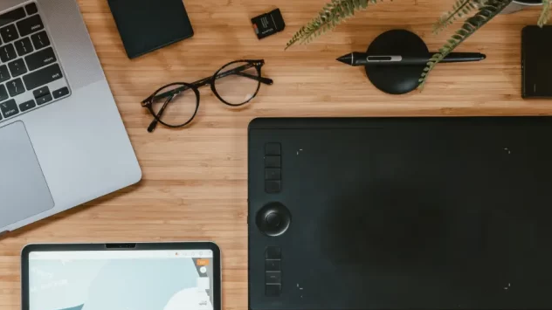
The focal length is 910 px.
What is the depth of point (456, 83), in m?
0.99
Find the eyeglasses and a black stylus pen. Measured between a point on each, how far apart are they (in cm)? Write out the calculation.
Eyeglasses: pixel (222, 86), depth ~ 99.7 cm
Black stylus pen: pixel (405, 59), depth ~ 97.8 cm
Difference in the image plane ~ 19.7 cm
Depth difference = 99.7 - 97.8 = 1.9 cm
Total distance = sqrt(difference in the image plane**2 + depth difference**2) = sqrt(19.7**2 + 1.9**2) = 19.8 cm
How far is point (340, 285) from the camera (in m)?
0.98
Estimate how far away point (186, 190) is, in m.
1.00
